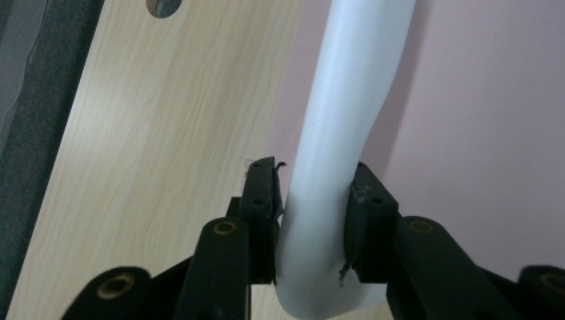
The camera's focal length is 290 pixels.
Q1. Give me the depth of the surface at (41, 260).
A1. 14.1 inches

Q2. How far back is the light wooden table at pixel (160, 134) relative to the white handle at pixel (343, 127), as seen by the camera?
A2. 9.6 inches

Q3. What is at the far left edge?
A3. A dark grey, carpet-like surface

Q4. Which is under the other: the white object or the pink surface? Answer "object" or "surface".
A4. Surface

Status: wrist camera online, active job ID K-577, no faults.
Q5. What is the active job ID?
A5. K-577

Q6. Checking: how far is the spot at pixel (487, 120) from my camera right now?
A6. 10.0 inches

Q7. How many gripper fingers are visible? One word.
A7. Two

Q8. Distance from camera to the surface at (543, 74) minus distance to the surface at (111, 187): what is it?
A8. -3.8 inches

